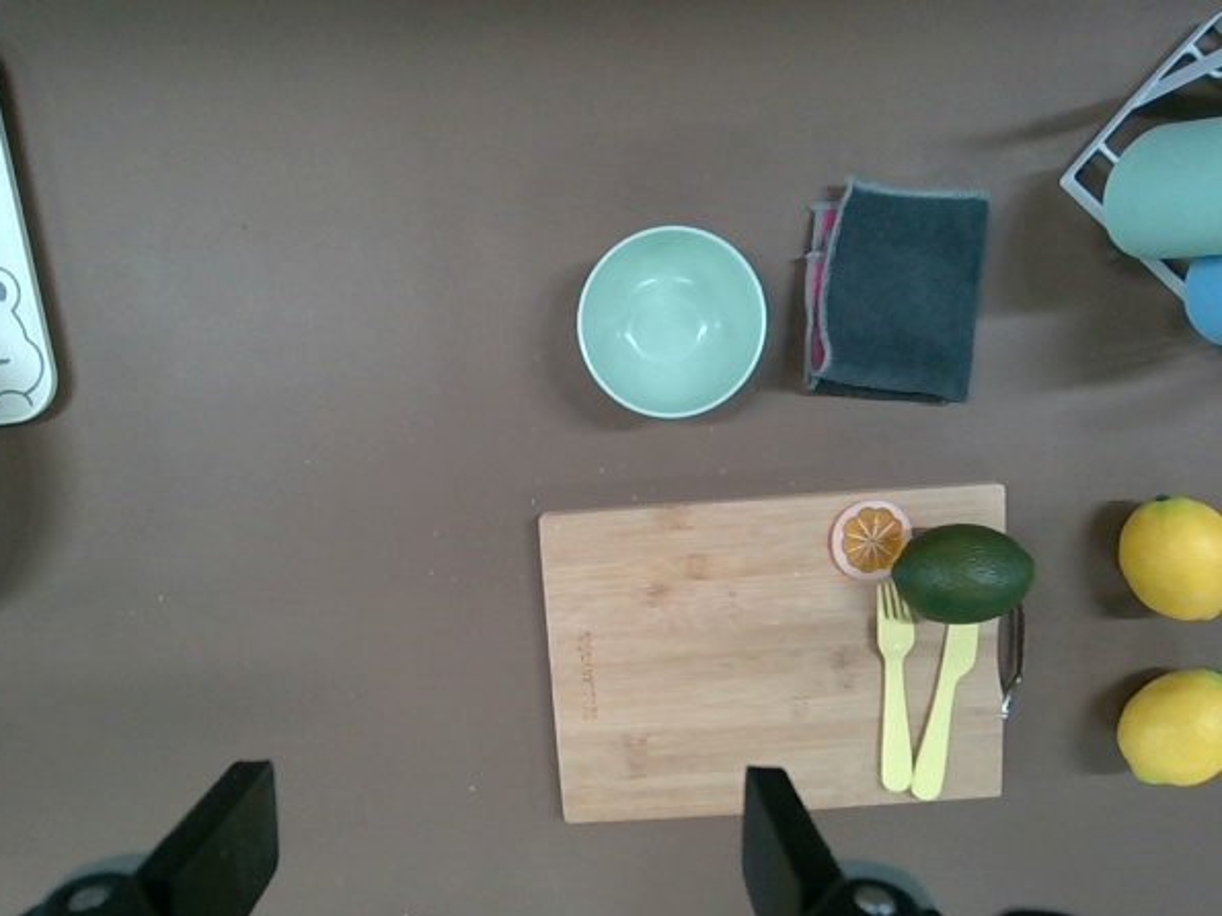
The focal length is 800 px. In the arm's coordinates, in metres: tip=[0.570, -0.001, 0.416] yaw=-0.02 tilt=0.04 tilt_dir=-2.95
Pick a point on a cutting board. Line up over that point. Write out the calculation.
Cutting board: pixel (713, 652)
Where the gripper would land: (573, 507)
Error right in the image ≈ 0.101 m
Error up in the image ≈ -0.106 m
Image right, in the arm's axes = (cos(yaw), sin(yaw)) = (cos(-0.02), sin(-0.02)) = (1.000, -0.020)
Image up, in the arm's axes = (-sin(yaw), cos(yaw)) = (0.020, 1.000)
Move = error right × image right + error up × image up = 0.101 × (1.000, -0.020) + (-0.106) × (0.020, 1.000) = (0.099, -0.108) m
New position = tip + move = (0.570, -0.001) + (0.099, -0.108) = (0.669, -0.109) m
Distance to move = √(0.099² + (-0.108)²) = 0.147 m
Lined up before moving (within 0.02 m)? 0.147 ≥ 0.02, so no
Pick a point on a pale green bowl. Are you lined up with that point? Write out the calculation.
Pale green bowl: pixel (672, 307)
Where the gripper would land: (573, 507)
Error right in the image ≈ 0.069 m
Error up in the image ≈ 0.139 m
Image right, in the arm's axes = (cos(yaw), sin(yaw)) = (cos(-0.02), sin(-0.02)) = (1.000, -0.020)
Image up, in the arm's axes = (-sin(yaw), cos(yaw)) = (0.020, 1.000)
Move = error right × image right + error up × image up = 0.069 × (1.000, -0.020) + 0.139 × (0.020, 1.000) = (0.072, 0.138) m
New position = tip + move = (0.570, -0.001) + (0.072, 0.138) = (0.642, 0.137) m
Distance to move = √(0.072² + 0.138²) = 0.156 m
Lined up (within 0.02 m)? 0.156 ≥ 0.02, so no
